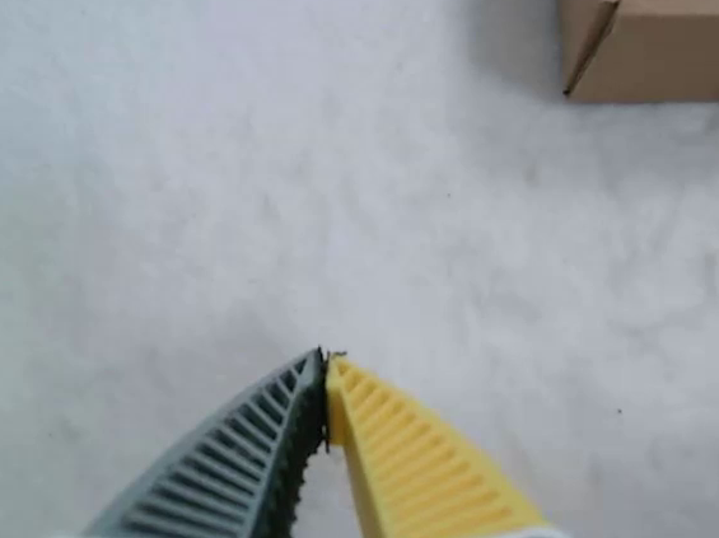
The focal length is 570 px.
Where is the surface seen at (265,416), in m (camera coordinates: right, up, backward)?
(-0.017, -0.027, -0.107)

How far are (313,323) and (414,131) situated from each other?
67mm

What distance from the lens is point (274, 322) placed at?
0.166 meters

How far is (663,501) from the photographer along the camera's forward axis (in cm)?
14.5

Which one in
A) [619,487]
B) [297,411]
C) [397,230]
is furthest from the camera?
[397,230]

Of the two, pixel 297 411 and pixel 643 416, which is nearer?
pixel 297 411

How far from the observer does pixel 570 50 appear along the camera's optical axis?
0.540ft

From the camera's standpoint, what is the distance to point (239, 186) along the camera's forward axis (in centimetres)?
17.9

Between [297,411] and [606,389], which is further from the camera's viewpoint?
[606,389]

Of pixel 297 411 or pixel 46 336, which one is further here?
pixel 46 336

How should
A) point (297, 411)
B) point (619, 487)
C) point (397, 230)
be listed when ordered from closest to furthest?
point (297, 411)
point (619, 487)
point (397, 230)

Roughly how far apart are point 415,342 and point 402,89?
0.263ft

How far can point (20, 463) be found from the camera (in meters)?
0.163

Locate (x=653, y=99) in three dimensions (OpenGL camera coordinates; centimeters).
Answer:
(8.5, 4.9, -16.6)

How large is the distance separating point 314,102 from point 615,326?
112 mm

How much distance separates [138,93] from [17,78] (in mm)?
45

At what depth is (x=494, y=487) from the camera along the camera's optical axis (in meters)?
0.091

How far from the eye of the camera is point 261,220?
0.574 ft

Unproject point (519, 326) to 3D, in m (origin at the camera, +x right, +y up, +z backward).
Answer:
(0.044, -0.016, -0.159)

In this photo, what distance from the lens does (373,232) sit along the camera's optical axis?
6.71 inches

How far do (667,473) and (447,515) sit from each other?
3.51 inches

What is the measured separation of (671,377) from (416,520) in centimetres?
9.9

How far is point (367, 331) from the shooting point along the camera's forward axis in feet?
0.535
